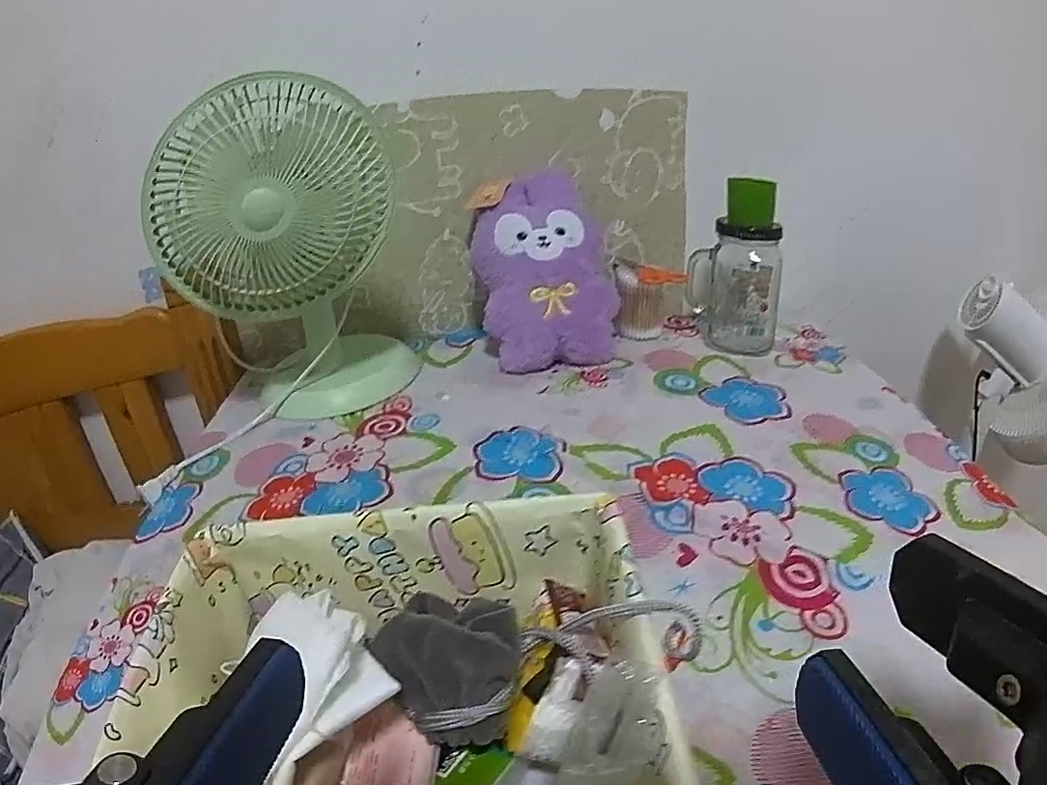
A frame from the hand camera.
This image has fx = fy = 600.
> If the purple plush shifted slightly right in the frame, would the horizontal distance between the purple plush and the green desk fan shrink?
No
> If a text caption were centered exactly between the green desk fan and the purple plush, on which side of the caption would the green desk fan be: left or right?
Left
